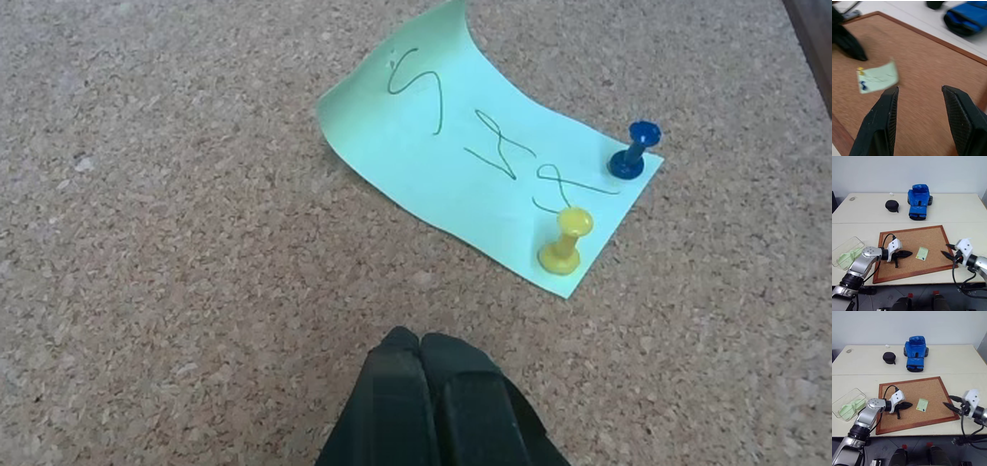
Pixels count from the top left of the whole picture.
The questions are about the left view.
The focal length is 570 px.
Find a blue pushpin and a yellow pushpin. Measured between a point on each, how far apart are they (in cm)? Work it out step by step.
Blue pushpin: at (631, 150), depth ≈ 12.6 cm
Yellow pushpin: at (567, 238), depth ≈ 11.0 cm
Offset in the image plane ≈ 3.0 cm
Depth offset = 12.6 − 11.0 = 1.6 cm
Distance = √(offset in the image plane² + depth offset²) = √(3.0² + 1.6²) = 3.4 cm
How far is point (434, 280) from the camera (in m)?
0.12
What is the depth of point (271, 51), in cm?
15.7
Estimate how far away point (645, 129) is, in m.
0.12
